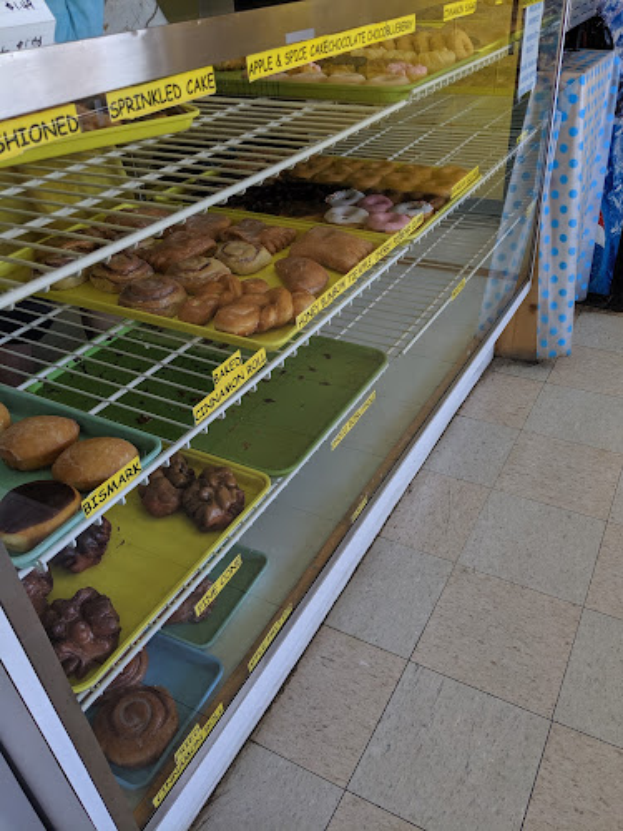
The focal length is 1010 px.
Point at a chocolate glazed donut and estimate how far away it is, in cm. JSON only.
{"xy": [137, 725], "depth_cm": 136.6}
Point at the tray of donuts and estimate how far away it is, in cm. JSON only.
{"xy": [223, 278], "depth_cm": 153.9}
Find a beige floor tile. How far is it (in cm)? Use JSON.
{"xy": [500, 639], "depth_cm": 175.2}
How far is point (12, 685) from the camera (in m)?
1.06
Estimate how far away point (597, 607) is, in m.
1.80
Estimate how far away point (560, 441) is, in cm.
224.2
